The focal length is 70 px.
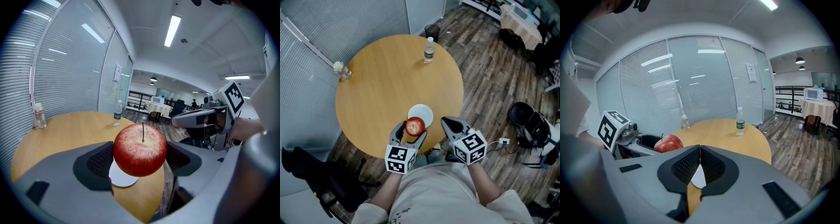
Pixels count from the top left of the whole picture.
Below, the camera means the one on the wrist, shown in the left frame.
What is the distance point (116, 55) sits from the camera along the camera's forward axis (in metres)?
1.304

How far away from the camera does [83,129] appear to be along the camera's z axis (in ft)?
1.287

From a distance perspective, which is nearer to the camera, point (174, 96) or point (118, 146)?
point (118, 146)

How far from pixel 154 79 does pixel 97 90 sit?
11.624 ft

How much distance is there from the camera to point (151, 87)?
13.323ft

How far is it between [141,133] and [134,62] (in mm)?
3568

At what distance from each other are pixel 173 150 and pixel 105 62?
1.591 m

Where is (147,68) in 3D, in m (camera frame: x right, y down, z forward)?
(0.368, -2.066, 2.838)

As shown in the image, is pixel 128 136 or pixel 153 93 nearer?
pixel 128 136

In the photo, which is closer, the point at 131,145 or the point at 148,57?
the point at 131,145

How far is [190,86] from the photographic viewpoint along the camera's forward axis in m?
3.673

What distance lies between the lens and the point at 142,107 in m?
3.725

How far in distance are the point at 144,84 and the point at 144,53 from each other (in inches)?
71.83

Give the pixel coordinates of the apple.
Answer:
(140,148)

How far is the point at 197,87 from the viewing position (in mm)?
2780

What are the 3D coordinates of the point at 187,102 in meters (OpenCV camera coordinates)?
(3.290, -0.635, 3.980)

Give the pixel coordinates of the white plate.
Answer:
(122, 177)

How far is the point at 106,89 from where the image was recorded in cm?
141.5

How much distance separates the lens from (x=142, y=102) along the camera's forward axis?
12.063 feet
